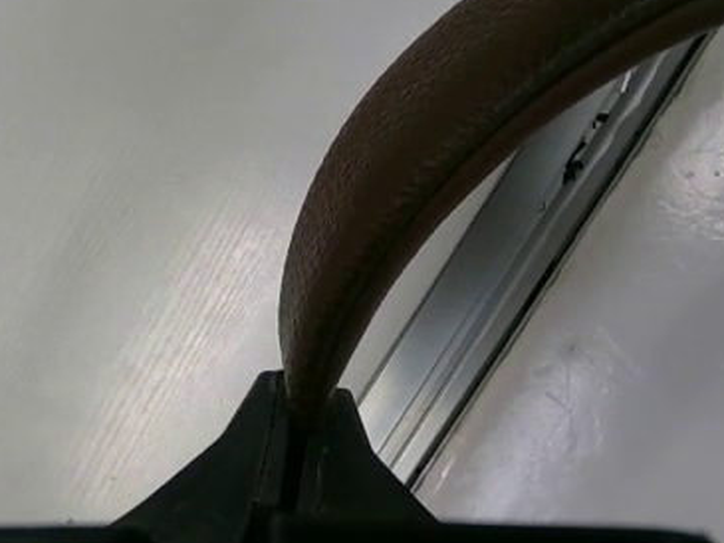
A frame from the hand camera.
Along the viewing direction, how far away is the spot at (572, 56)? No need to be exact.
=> From where the picture was taken, the spot at (572, 56) is about 10 cm away.
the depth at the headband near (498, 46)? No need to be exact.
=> The headband near (498, 46) appears at a camera distance of 11 cm.
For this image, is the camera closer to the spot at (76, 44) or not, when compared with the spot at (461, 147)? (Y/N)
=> N
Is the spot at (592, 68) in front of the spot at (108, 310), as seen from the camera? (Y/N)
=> Y
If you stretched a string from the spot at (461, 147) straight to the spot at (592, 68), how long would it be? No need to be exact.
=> The distance separating the spot at (461, 147) and the spot at (592, 68) is roughly 2 cm.
